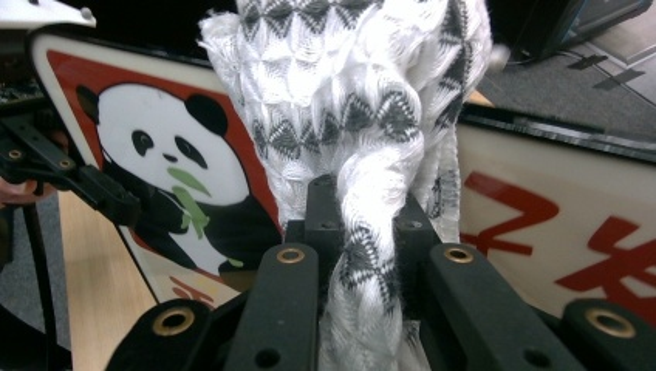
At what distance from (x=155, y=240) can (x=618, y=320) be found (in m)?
0.23

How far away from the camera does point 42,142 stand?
198mm

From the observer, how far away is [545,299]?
0.13 metres

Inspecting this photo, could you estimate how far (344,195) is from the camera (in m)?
0.08

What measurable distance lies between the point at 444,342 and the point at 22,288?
1.49 m

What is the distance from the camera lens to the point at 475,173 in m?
0.10

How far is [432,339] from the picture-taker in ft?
0.24

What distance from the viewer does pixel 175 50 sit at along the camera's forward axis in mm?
127

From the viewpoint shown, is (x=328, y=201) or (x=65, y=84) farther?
(x=65, y=84)

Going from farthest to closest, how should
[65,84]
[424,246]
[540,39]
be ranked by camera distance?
[540,39] > [65,84] > [424,246]

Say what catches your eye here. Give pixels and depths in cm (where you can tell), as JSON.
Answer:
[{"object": "panda board", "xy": [178, 169], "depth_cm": 16.6}, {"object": "cloth", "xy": [364, 99]}]

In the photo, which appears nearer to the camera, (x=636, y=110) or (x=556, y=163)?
(x=556, y=163)

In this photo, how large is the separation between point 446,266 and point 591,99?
1.63 meters

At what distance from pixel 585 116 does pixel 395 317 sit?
61.02 inches

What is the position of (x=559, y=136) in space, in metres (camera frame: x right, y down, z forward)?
(0.067, -0.014, 0.096)

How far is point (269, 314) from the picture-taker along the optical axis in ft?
0.18

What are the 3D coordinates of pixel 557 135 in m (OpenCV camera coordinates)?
(0.067, -0.015, 0.096)

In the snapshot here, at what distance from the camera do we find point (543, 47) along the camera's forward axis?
1.31 m
